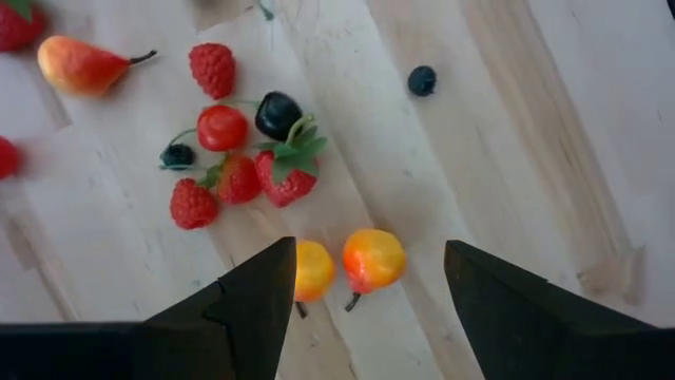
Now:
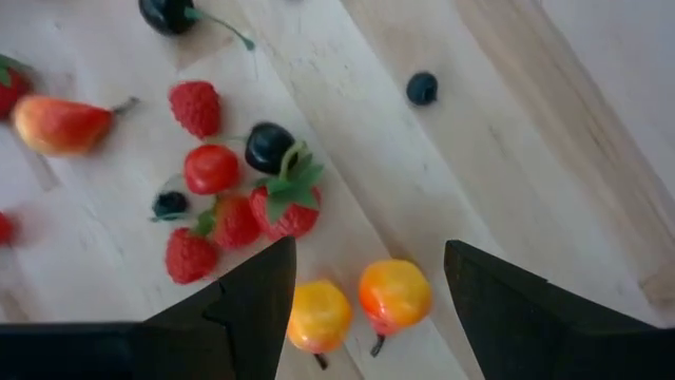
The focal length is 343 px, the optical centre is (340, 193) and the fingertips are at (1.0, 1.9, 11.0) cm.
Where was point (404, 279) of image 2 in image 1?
[384, 247]
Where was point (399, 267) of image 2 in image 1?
[380, 236]
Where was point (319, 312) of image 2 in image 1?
[305, 268]
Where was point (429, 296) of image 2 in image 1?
[403, 263]
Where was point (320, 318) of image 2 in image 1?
[305, 272]
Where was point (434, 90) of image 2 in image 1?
[432, 84]
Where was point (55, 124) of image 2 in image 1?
[77, 65]
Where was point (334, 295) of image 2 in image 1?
[321, 254]
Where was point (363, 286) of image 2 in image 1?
[347, 249]
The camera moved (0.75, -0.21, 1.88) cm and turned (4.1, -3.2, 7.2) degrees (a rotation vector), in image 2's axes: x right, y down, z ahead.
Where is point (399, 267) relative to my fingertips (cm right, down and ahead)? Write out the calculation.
In image 1: (380, 236)
Lens distortion: small
Corrected for the turn = (380, 236) rotated by (-4.1, 3.2, -7.2) degrees = (407, 255)
Parallax in y = 255 - 267 = -12 px
Pixels from centre = 255 - 193 = 62 px
Depth = (focal length × move down - pixels from centre × move ahead) / parallax = (343 × (-0.21) - 62 × 1.88) / (-12) = (-72.03 - 116.56) / (-12) = -188.59 / (-12) = 15.7 cm
Right of the camera = (x - centre x) × depth / focal length = (399 - 340) × 15.7 / 343 = 2.7 cm
Down from the camera = (y - centre y) × depth / focal length = (267 - 193) × 15.7 / 343 = 3.4 cm
Offset = (right, down, depth) - fingertips = (2.7, 3.4, 15.7) - (1.0, 1.9, 11.0) = (1.7, 1.5, 4.7) cm
Would the fingertips close on that exact spot? no
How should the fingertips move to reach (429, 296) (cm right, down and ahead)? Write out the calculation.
In image 1: (403, 263)
Lens distortion: small
Corrected for the turn = (403, 263) rotated by (-4.1, 3.2, -7.2) degrees = (434, 280)
Parallax in y = 280 - 296 = -16 px
Pixels from centre = 280 - 193 = 87 px
Depth = (focal length × move down - pixels from centre × move ahead) / parallax = (343 × (-0.21) - 87 × 1.88) / (-16) = (-72.03 - 163.56) / (-16) = -235.59 / (-16) = 14.7 cm
Right of the camera = (x - centre x) × depth / focal length = (429 - 340) × 14.7 / 343 = 3.8 cm
Down from the camera = (y - centre y) × depth / focal length = (296 - 193) × 14.7 / 343 = 4.4 cm
Offset = (right, down, depth) - fingertips = (3.8, 4.4, 14.7) - (1.0, 1.9, 11.0) = (2.8, 2.5, 3.7) cm
Would the fingertips close on that exact spot? no
